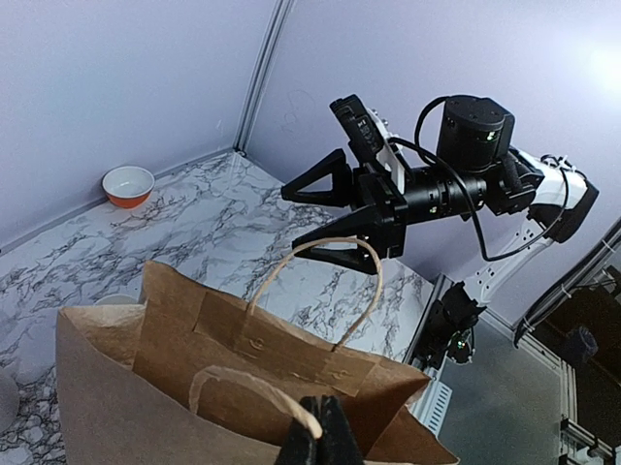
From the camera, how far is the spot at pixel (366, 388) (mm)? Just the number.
254

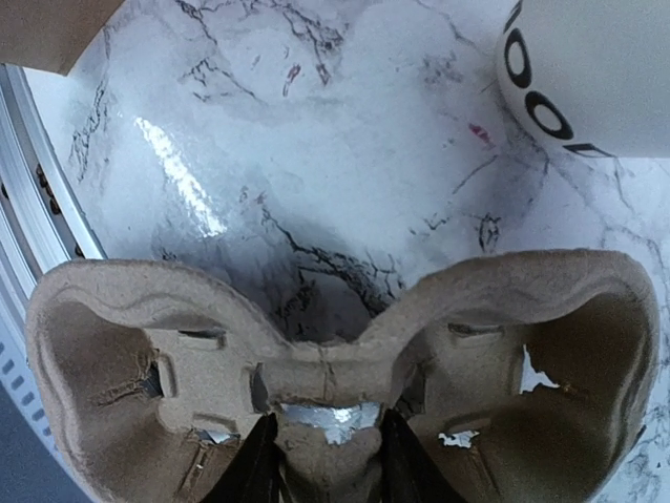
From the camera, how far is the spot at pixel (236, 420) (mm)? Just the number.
119

